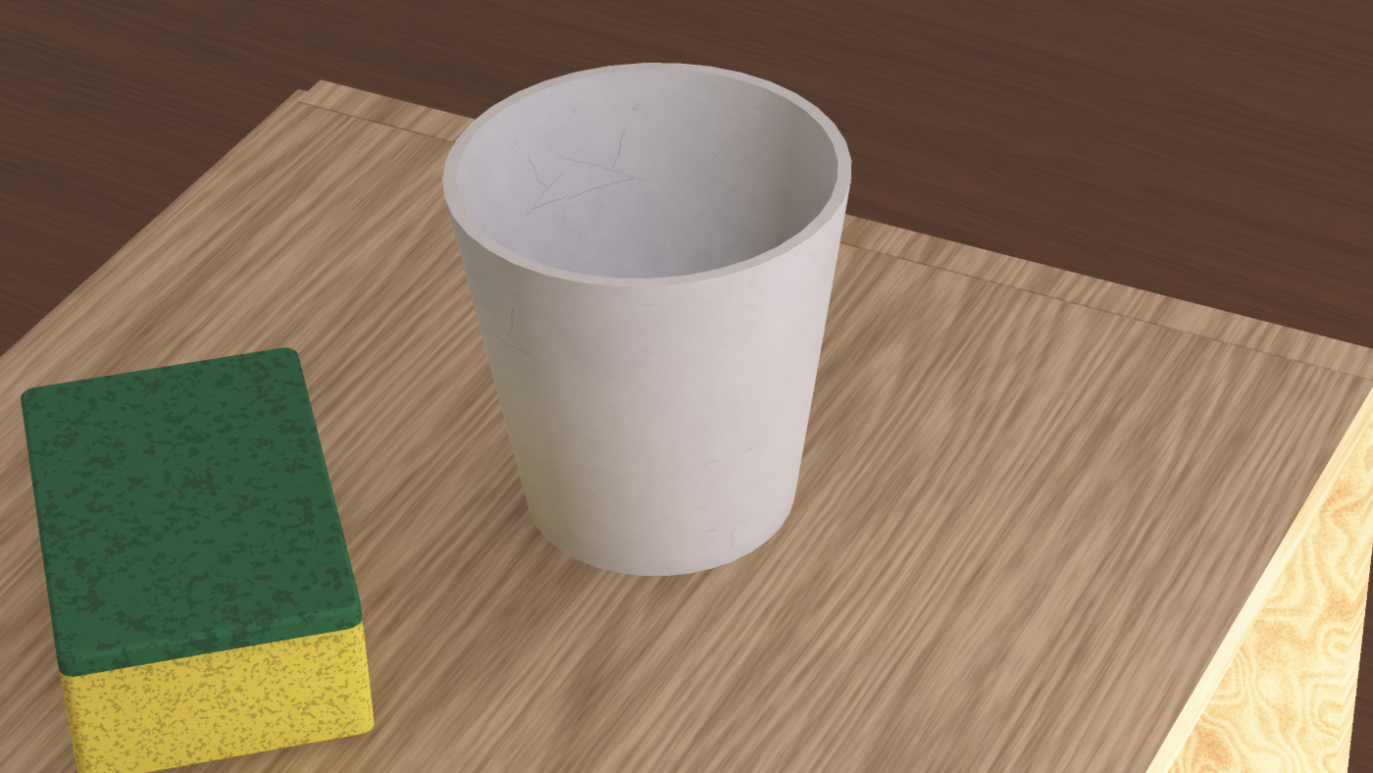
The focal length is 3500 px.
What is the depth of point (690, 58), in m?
2.22
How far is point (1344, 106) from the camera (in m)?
2.15
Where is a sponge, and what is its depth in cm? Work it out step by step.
Location: (194, 564)
Edge pixels: (47, 587), (344, 539)
Apparent span = √((344 - 47)² + (587 - 539)²) = 301 px
Real span ≈ 6.4 cm
Depth = focal length × real span / apparent span = 3500 × 6.4 / 301 = 74.4 cm
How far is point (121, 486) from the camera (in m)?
0.78
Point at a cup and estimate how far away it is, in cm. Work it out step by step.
Location: (656, 368)
Edge pixels: (617, 65), (748, 552)
Apparent span = √((748 - 617)² + (552 - 65)²) = 504 px
Real span ≈ 11.6 cm
Depth = focal length × real span / apparent span = 3500 × 11.6 / 504 = 80.6 cm
